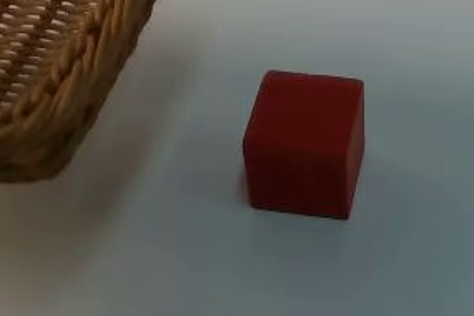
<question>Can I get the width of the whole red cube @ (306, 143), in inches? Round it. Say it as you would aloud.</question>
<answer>two inches</answer>
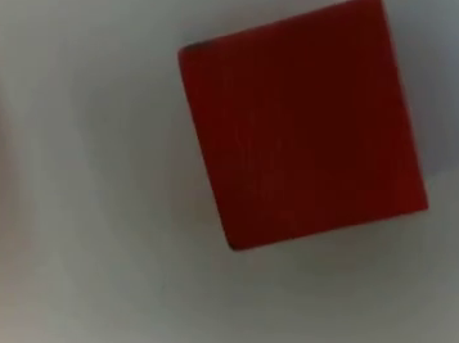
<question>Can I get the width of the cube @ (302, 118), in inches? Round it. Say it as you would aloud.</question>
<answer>two inches</answer>
